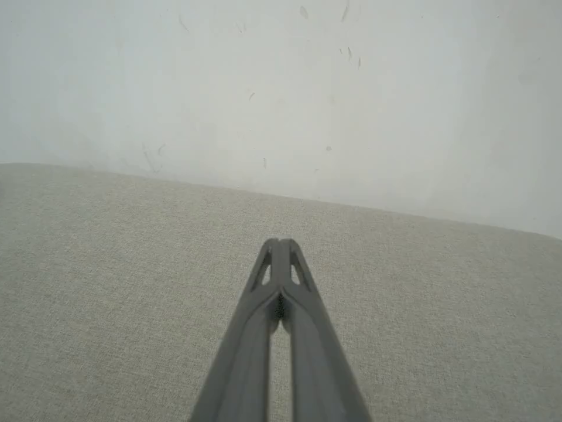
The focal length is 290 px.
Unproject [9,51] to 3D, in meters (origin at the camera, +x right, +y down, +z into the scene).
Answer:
(-0.541, -0.317, 0.545)

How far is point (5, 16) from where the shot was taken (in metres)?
0.508

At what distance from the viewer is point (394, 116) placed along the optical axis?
0.505 m

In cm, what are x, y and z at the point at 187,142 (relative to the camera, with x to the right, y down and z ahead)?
(-19.6, -14.3, 60.0)

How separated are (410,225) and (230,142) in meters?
0.370

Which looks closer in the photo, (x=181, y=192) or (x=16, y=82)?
(x=181, y=192)

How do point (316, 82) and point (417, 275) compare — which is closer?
point (417, 275)

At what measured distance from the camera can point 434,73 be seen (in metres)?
0.458

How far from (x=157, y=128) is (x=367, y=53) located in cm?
42.4

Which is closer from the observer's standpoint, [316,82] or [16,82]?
[316,82]

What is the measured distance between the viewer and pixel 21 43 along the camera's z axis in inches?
21.00

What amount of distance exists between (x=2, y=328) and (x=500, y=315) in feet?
1.506

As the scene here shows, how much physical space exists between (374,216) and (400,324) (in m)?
0.200

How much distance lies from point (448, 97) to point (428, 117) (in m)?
0.043

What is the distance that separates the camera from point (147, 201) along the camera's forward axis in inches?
16.29

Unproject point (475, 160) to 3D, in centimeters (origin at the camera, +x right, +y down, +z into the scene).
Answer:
(35.9, -9.4, 52.7)

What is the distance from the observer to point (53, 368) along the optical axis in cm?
21.1

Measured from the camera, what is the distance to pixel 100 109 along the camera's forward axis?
588 mm

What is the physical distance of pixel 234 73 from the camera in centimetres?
50.8

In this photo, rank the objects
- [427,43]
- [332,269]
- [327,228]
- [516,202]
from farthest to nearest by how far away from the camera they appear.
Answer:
[516,202] > [427,43] > [327,228] > [332,269]

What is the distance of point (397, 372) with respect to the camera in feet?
0.745

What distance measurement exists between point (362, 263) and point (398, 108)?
1.014 ft

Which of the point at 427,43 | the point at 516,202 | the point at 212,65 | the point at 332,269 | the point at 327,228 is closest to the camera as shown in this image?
the point at 332,269
